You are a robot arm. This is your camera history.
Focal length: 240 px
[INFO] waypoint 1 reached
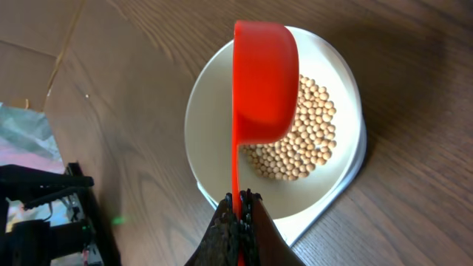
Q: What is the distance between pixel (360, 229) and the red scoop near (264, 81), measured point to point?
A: The estimated distance from the red scoop near (264, 81) to pixel (360, 229) is 219 millimeters.
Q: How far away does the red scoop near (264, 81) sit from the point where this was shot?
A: The red scoop near (264, 81) has a depth from the camera of 99 millimeters.
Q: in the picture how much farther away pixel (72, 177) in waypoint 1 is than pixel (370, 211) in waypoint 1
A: Taking pixel (370, 211) in waypoint 1 as the reference, pixel (72, 177) in waypoint 1 is farther away by 36 millimeters.
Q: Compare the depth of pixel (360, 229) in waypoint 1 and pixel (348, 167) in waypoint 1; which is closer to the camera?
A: Between pixel (348, 167) in waypoint 1 and pixel (360, 229) in waypoint 1, the nearer to the camera turns out to be pixel (348, 167) in waypoint 1.
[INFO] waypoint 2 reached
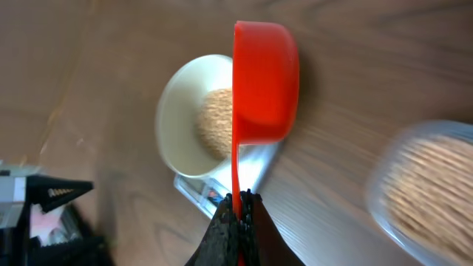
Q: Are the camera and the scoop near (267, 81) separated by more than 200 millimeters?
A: No.
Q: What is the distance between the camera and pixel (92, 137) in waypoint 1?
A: Seen from the camera, pixel (92, 137) in waypoint 1 lies at a depth of 598 millimeters.
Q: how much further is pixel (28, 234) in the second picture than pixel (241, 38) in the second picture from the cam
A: The distance from the camera to pixel (28, 234) in the second picture exceeds that to pixel (241, 38) in the second picture by 186 millimeters.
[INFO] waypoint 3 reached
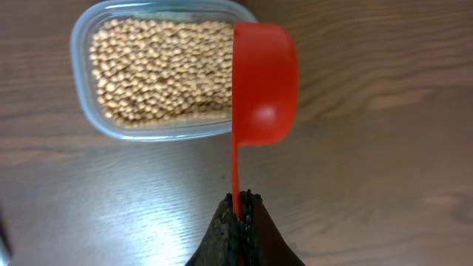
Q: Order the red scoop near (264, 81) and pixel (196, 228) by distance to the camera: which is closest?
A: Comparing how far the red scoop near (264, 81) and pixel (196, 228) are from the camera, the nearer is the red scoop near (264, 81).
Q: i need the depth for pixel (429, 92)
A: Relative to the camera, pixel (429, 92) sits at a depth of 356 millimeters.
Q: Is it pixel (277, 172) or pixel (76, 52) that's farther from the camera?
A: Given pixel (277, 172) and pixel (76, 52), the farther one from the lens is pixel (277, 172).
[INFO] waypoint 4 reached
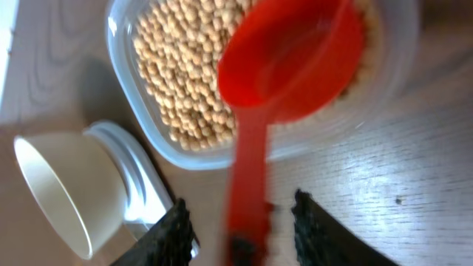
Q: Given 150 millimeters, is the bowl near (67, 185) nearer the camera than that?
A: No.
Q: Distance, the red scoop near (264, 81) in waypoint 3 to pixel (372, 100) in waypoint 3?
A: The Euclidean distance from the red scoop near (264, 81) in waypoint 3 to pixel (372, 100) in waypoint 3 measures 303 millimeters.
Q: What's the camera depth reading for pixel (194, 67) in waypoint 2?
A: Relative to the camera, pixel (194, 67) in waypoint 2 sits at a depth of 343 millimeters.
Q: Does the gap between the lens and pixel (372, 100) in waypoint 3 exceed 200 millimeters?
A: Yes.
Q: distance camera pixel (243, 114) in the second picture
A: Pixel (243, 114) in the second picture is at a depth of 97 millimeters.
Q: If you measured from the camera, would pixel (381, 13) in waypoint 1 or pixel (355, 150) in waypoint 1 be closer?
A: From the camera's viewpoint, the closer of pixel (381, 13) in waypoint 1 and pixel (355, 150) in waypoint 1 is pixel (355, 150) in waypoint 1.
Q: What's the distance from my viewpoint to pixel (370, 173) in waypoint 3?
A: The z-distance from the camera to pixel (370, 173) in waypoint 3 is 360 millimeters.
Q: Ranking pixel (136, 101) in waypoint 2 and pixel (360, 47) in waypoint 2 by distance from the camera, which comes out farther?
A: Ranking pixel (136, 101) in waypoint 2 and pixel (360, 47) in waypoint 2 by depth, the farther comes out as pixel (136, 101) in waypoint 2.
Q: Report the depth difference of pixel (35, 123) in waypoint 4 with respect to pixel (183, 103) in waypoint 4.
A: Compared with pixel (183, 103) in waypoint 4, pixel (35, 123) in waypoint 4 is farther from the lens by 407 millimeters.
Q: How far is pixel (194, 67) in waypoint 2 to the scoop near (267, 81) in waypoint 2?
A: Pixel (194, 67) in waypoint 2 and the scoop near (267, 81) in waypoint 2 sit about 264 millimeters from each other.
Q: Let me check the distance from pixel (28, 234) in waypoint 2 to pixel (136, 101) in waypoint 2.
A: The distance of pixel (28, 234) in waypoint 2 from pixel (136, 101) in waypoint 2 is about 370 millimeters.
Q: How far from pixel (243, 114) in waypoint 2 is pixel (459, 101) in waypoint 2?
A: distance from pixel (459, 101) in waypoint 2 to pixel (243, 114) in waypoint 2 is roughly 281 millimeters
